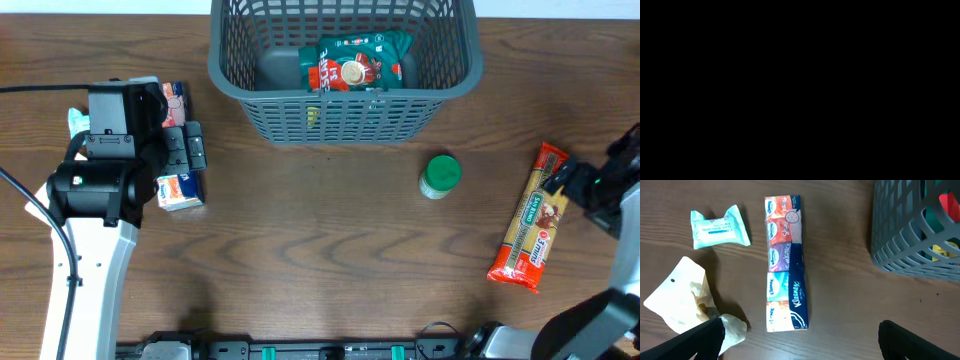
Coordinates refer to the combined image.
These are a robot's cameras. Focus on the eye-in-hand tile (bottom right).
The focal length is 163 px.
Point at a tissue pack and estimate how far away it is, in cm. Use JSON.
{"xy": [785, 265], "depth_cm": 29.9}
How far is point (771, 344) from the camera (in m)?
0.329
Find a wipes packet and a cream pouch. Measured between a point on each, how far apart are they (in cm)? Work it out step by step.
Wipes packet: pixel (720, 227), depth ≈ 33.1 cm
Cream pouch: pixel (680, 300), depth ≈ 33.2 cm
Gap across the image ≈ 17.1 cm
Depth gap = 33.2 - 33.1 = 0.1 cm
Straight-line distance = sqrt(gap across the image^2 + depth gap^2) = sqrt(17.1^2 + 0.1^2) = 17.1 cm
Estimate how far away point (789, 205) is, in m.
0.328
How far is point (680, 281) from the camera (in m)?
0.326
